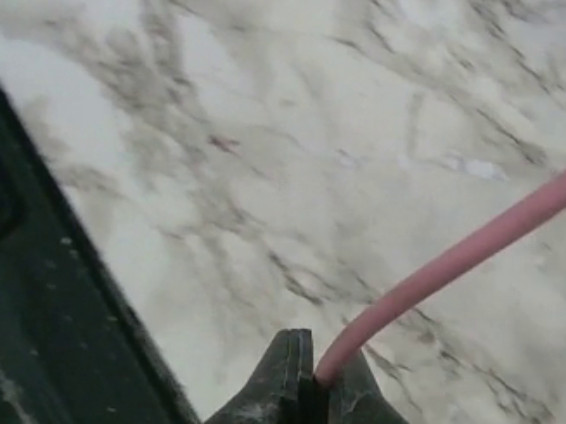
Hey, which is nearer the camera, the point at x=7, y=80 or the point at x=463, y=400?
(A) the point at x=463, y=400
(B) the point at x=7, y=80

A

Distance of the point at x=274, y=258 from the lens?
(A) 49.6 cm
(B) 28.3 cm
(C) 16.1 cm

B

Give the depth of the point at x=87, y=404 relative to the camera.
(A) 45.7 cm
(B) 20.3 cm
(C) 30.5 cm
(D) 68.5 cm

C

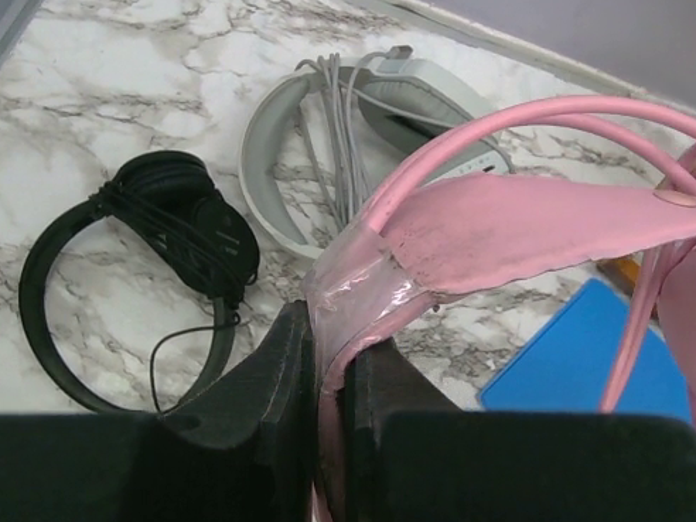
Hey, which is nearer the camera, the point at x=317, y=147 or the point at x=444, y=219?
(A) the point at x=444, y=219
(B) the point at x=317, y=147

A

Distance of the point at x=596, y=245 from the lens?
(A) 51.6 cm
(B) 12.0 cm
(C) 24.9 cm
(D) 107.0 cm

B

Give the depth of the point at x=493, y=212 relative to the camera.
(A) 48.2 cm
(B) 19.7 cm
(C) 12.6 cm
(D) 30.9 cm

C

